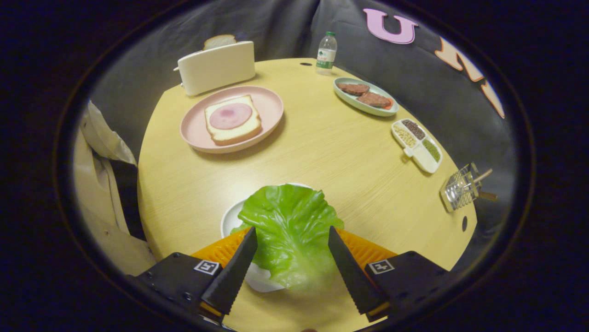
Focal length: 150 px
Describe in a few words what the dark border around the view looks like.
Black, rounded fisheye vignette
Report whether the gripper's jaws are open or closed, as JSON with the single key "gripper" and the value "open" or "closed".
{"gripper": "open"}
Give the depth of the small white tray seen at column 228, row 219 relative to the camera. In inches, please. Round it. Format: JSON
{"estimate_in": 7}
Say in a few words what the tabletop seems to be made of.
Light wood or wood laminate
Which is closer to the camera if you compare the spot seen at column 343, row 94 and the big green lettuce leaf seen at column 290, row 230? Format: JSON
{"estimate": "big green lettuce leaf"}
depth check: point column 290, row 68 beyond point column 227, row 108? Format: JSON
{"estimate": true}
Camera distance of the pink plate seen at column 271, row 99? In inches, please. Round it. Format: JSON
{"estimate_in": 11}
